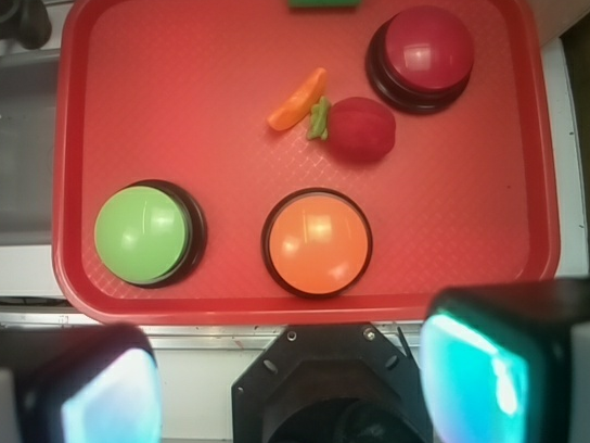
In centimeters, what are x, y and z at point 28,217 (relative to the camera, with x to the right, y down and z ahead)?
(-24.5, -0.3, 31.6)

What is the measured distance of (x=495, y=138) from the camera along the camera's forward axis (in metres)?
0.31

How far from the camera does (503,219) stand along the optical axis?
1.013ft

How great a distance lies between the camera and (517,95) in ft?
1.03

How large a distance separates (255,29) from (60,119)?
188 mm

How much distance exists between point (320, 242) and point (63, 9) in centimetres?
33.5

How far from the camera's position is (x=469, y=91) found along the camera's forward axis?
314mm

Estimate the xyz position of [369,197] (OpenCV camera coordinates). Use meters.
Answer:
(0.064, -0.021, 0.308)

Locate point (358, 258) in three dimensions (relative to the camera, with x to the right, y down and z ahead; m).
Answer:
(0.047, 0.028, 0.267)

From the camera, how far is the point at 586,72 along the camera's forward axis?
1.035 ft

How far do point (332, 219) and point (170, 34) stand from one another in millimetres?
224

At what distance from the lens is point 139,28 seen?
0.31 meters

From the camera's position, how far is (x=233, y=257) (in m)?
0.30

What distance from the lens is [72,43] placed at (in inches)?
11.80

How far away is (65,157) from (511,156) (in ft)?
1.28

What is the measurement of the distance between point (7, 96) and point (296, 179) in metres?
0.29

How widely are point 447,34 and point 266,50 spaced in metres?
0.15

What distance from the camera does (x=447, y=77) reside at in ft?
0.92
